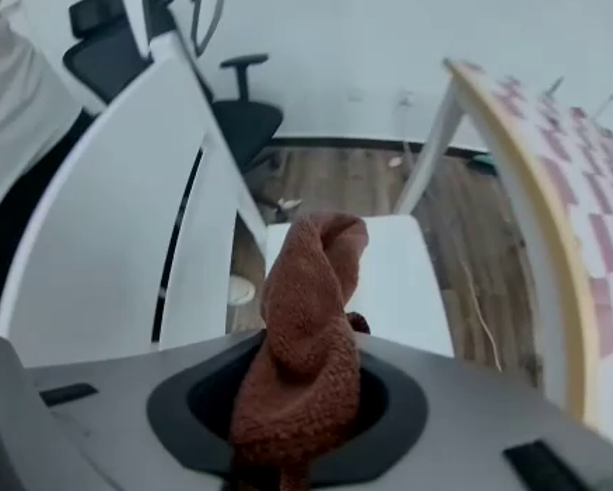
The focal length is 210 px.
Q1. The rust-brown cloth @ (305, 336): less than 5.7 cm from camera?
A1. No.

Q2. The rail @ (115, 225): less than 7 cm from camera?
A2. No.

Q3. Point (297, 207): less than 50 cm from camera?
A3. No.

